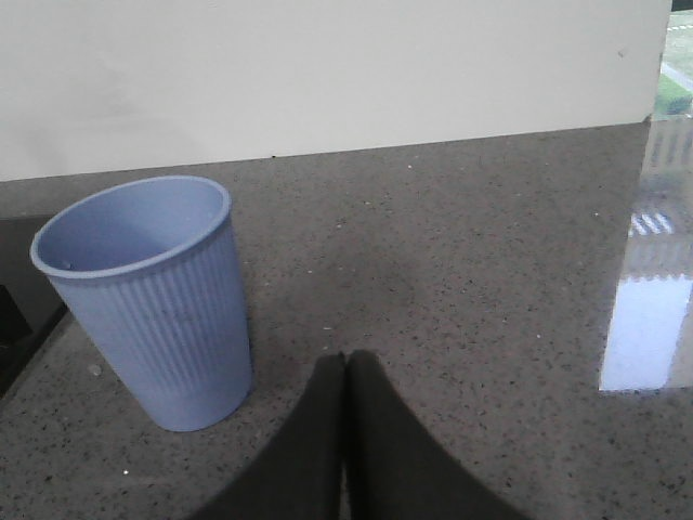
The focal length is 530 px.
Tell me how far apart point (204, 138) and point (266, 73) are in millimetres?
96

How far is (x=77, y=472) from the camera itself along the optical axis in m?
0.25

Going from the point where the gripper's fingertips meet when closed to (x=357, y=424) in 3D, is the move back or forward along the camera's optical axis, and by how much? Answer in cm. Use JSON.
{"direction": "back", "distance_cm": 3.1}

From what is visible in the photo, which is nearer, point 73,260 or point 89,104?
point 73,260

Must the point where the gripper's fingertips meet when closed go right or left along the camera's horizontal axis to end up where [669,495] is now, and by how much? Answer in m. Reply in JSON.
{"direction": "right", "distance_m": 0.125}

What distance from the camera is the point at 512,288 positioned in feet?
1.06

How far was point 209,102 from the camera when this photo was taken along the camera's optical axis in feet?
1.68

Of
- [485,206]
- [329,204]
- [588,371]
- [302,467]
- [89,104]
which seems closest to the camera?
[302,467]

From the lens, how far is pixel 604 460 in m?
0.23

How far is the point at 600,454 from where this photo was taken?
0.23 meters

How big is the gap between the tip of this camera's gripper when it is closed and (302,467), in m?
0.05

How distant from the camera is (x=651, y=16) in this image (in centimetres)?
44.3

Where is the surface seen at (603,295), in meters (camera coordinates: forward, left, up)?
(0.310, -0.147, -0.027)

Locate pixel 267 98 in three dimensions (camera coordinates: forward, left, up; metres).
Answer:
(0.505, 0.079, 0.143)

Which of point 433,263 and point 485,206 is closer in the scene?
point 433,263

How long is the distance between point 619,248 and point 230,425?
0.861 feet

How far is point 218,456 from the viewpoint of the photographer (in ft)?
0.82

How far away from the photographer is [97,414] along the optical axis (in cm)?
28.1

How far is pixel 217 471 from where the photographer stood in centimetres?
24.4

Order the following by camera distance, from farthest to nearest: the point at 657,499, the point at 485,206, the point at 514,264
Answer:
1. the point at 485,206
2. the point at 514,264
3. the point at 657,499

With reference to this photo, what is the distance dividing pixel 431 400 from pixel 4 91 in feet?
1.68

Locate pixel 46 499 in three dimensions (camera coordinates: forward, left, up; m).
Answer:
(0.242, 0.138, -0.114)

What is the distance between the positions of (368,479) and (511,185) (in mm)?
390

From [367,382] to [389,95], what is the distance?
0.43 m

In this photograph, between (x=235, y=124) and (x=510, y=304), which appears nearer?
(x=510, y=304)

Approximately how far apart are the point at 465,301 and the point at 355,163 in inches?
8.84

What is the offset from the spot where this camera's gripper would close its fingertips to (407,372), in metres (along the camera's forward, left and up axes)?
(0.161, -0.029, -0.033)
